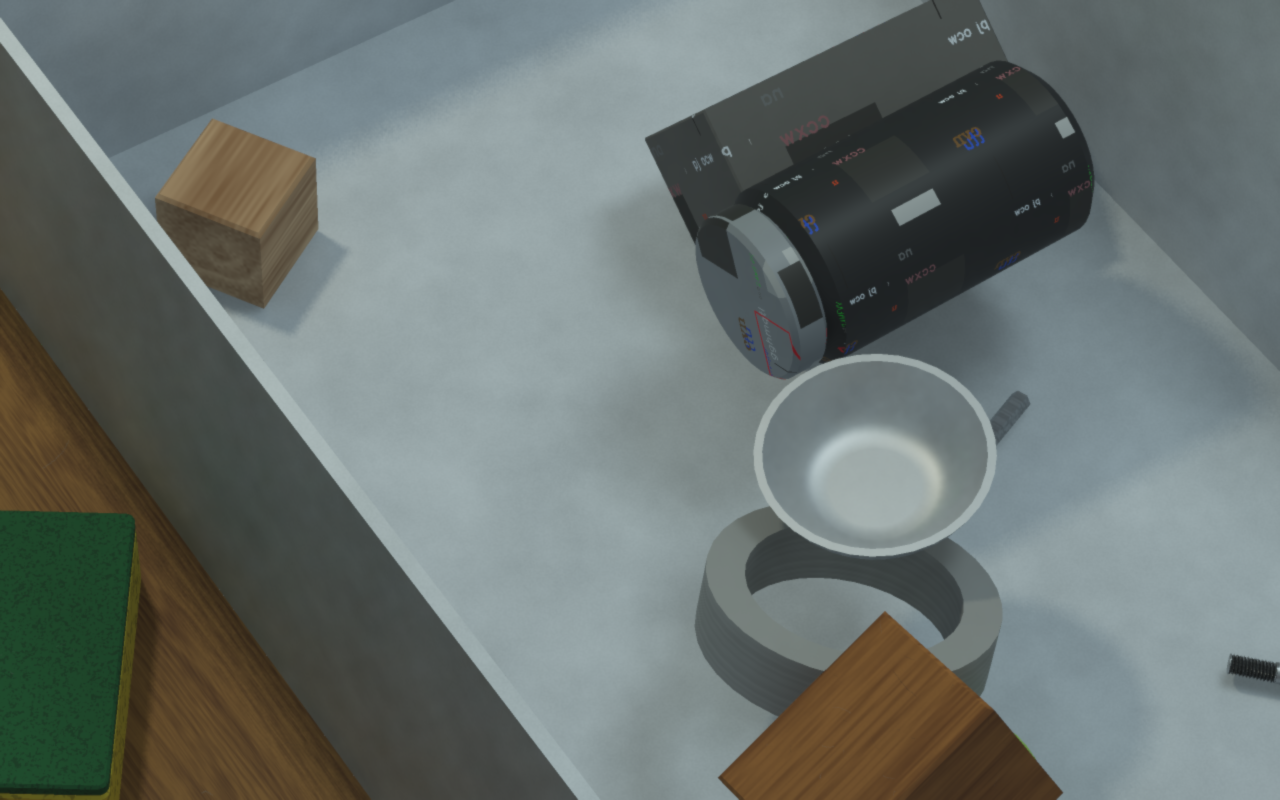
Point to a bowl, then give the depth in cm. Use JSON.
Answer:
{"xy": [875, 456], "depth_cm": 126.4}

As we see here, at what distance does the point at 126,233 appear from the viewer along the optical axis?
1204 mm

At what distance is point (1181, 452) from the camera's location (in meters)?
1.359

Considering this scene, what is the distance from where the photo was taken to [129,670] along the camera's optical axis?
4.166 ft

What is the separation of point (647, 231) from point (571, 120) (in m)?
0.065

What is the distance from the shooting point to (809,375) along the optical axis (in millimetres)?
1259

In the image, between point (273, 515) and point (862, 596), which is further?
point (862, 596)

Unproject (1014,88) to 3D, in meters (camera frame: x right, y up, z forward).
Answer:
(0.136, 0.114, 1.305)

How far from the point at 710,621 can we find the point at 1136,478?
0.722 feet

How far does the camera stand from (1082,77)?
141.3 centimetres

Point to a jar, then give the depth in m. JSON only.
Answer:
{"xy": [896, 219], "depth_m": 1.274}

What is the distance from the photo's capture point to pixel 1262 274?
1365 mm

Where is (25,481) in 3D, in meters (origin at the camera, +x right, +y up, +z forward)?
(-0.228, -0.030, 1.329)

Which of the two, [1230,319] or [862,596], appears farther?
[1230,319]

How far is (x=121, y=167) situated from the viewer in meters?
1.419

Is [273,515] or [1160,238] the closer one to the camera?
[273,515]

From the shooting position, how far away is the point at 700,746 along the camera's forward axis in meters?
1.270

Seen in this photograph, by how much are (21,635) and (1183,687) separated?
41.5 centimetres

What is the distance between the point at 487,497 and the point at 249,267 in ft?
0.426
